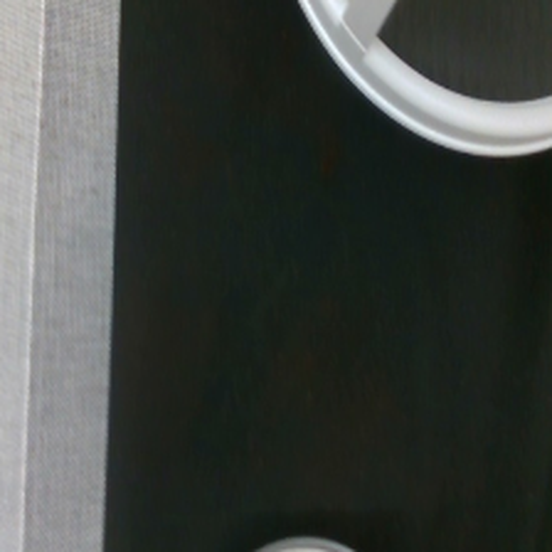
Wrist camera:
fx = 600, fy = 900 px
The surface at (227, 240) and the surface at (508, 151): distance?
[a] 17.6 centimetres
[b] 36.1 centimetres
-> [a] 17.6 centimetres
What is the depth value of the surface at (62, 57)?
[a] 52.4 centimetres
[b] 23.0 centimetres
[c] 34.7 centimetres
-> [c] 34.7 centimetres
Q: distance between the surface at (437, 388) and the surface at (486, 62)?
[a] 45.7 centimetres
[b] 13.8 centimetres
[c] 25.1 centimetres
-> [b] 13.8 centimetres
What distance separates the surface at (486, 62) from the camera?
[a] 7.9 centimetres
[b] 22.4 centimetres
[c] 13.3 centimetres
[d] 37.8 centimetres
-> [d] 37.8 centimetres
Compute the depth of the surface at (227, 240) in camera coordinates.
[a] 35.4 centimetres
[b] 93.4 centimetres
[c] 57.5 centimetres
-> [a] 35.4 centimetres
